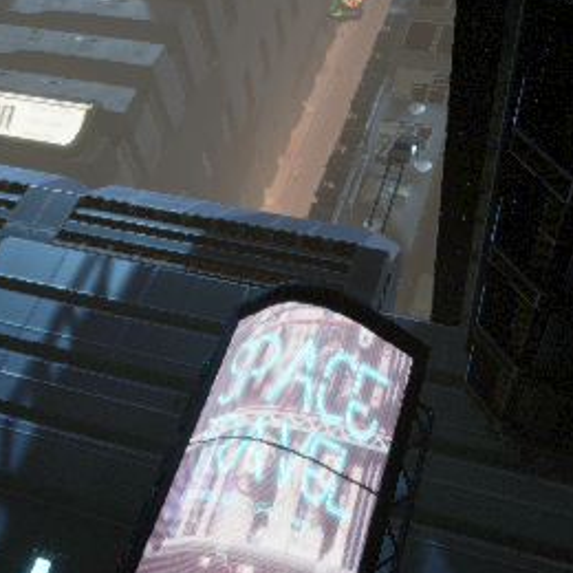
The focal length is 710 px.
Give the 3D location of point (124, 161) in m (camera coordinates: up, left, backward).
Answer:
(5.54, 7.20, -32.54)

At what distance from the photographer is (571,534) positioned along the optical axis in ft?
25.8

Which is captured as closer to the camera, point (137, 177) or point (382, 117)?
point (382, 117)

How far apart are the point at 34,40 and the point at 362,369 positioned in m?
30.8

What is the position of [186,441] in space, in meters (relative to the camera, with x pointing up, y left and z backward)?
(-1.92, 1.22, -8.68)

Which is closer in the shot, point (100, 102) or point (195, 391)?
point (195, 391)

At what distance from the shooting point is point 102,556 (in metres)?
8.68

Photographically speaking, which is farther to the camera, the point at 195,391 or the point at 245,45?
the point at 245,45

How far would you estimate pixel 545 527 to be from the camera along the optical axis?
312 inches

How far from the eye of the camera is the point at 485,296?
24.0ft

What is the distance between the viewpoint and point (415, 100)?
28.6 metres

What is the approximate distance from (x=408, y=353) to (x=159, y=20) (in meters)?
29.5

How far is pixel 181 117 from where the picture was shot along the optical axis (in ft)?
118

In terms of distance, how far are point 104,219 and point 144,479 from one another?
503 cm

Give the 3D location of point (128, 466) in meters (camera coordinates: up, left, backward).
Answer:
(-2.32, 2.01, -9.08)

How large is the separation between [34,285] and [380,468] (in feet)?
19.7

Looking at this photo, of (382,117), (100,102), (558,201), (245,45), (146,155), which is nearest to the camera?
(558,201)

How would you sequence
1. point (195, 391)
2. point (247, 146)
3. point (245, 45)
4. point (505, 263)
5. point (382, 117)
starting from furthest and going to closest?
point (247, 146)
point (245, 45)
point (382, 117)
point (195, 391)
point (505, 263)

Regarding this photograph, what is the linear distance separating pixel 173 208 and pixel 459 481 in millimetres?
6752

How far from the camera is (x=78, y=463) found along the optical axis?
9.20 meters

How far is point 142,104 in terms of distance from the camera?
106 feet

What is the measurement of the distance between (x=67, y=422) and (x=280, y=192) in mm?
55714

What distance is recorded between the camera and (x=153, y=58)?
3269 centimetres
